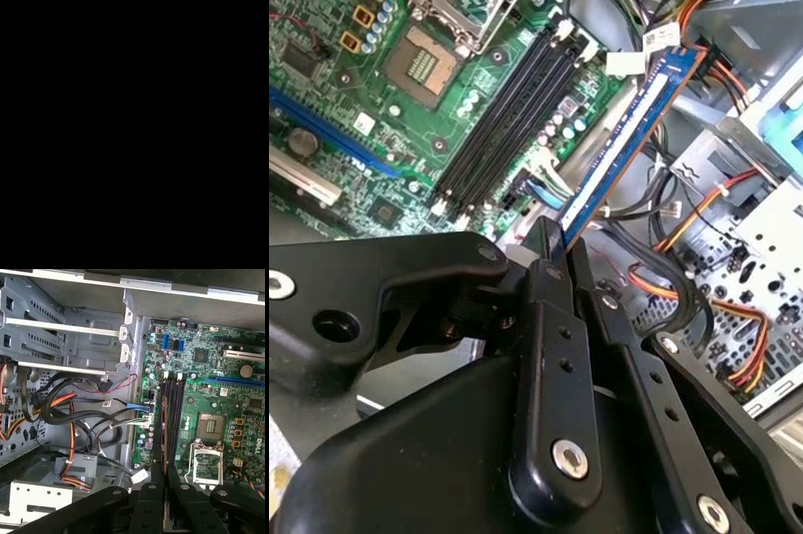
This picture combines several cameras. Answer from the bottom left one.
Question: Tell me the distance from the viewpoint to the spot at pixel <3, 362>. Tell me briefly.
Answer: About 22 cm from the camera.

Question: Straight-line distance, the spot at pixel <216, 502> to the spot at pixel <19, 439>? Tell me briefly.
Answer: Looks like 27 cm.

Question: Not the pixel distance, the real one: how far is the spot at pixel <18, 287> from the spot at pixel <3, 362>? Tell me briefly.
Answer: I get 8 cm.

Question: Tell me whether the spot at pixel <179, 418> is closer to the camera than the spot at pixel <143, 520>. Return a boolean.
Answer: false

Question: How far into the scene is the spot at pixel <19, 439>, counting from the camera? Tell me briefly.
Answer: Around 30 cm.

Question: From the camera's point of view, which is nearer: the spot at pixel <18, 287> or the spot at pixel <216, 502>? Tell me briefly.
Answer: The closer one is the spot at pixel <216, 502>.

Question: What depth would a depth sensor at the camera report for the spot at pixel <150, 306>? Tell me briefly.
Answer: The spot at pixel <150, 306> sits about 30 cm away.

Question: What is the Euclidean distance between the spot at pixel <179, 418> and the spot at pixel <143, 520>? Tell me briefly.
Answer: I'd say 27 cm.

